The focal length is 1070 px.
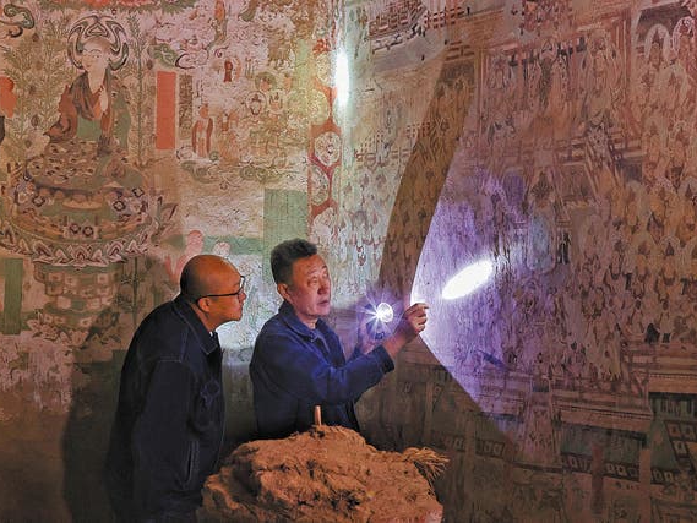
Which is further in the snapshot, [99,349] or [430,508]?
[99,349]

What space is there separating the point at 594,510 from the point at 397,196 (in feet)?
6.80

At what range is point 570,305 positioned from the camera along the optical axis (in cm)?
451

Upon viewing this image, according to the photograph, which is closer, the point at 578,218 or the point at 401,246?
the point at 578,218

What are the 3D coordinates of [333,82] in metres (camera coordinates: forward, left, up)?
(6.26, 0.09, 1.05)

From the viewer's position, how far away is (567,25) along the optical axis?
4595 millimetres

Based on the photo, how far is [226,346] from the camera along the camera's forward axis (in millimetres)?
5958

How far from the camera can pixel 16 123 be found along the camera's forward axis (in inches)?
217

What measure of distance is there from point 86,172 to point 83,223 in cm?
27

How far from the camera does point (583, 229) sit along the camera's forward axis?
445 cm

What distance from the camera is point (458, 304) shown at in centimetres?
522

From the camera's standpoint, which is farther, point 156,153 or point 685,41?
point 156,153

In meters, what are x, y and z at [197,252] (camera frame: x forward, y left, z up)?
(5.89, 0.83, 0.05)

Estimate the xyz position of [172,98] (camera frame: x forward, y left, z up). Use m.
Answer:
(5.88, 0.97, 0.90)

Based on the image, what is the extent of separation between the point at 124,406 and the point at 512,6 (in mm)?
2514

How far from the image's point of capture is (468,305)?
5.16 metres

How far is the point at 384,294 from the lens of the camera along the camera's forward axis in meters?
5.78

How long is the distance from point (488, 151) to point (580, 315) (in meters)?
1.00

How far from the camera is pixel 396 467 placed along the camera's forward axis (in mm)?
3645

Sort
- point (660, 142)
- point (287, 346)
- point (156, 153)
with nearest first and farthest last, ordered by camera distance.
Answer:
1. point (660, 142)
2. point (287, 346)
3. point (156, 153)

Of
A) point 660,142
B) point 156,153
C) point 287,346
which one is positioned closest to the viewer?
point 660,142

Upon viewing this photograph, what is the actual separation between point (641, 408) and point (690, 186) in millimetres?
871

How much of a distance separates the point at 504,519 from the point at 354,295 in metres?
1.70
